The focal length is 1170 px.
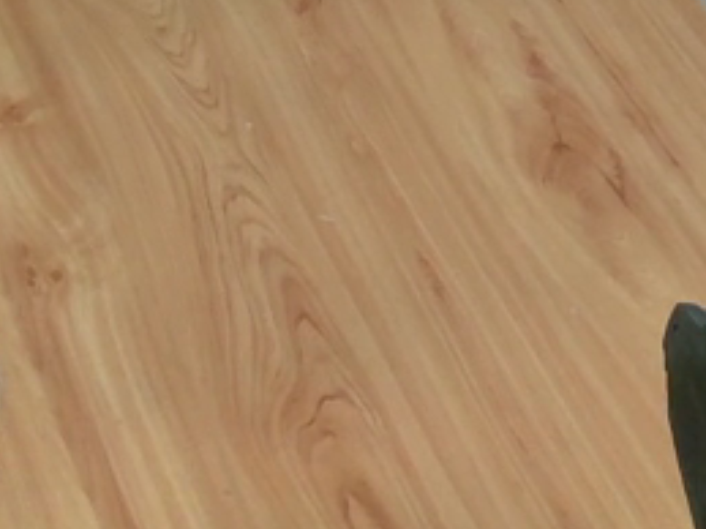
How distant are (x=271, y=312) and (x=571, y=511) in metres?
0.155

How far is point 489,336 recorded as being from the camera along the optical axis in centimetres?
54.2

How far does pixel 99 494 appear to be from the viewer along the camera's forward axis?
464 millimetres

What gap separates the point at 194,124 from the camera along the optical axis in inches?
22.56

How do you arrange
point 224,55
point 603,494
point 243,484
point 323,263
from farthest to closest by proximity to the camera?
point 224,55, point 323,263, point 603,494, point 243,484

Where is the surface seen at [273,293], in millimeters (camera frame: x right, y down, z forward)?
(-36, 12, 531)

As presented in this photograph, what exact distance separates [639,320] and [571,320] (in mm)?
36

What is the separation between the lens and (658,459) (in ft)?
1.727

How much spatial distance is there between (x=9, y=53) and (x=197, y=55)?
0.307 ft

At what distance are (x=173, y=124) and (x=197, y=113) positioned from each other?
0.046ft

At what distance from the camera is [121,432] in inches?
18.85

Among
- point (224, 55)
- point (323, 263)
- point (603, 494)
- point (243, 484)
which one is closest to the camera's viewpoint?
point (243, 484)

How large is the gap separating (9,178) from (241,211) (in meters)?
0.107

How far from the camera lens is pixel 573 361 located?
0.544 metres

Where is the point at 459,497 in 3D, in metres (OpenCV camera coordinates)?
(0.044, 0.097, 0.496)

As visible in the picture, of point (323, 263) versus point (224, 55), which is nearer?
point (323, 263)

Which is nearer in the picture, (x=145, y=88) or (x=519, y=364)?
(x=519, y=364)

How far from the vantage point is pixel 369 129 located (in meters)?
0.594

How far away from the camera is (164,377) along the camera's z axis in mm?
496

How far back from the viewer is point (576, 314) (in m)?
0.559

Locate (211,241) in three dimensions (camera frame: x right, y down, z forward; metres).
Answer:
(-0.065, -0.011, 0.538)

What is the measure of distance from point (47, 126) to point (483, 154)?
21.9 cm

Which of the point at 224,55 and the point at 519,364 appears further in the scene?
the point at 224,55
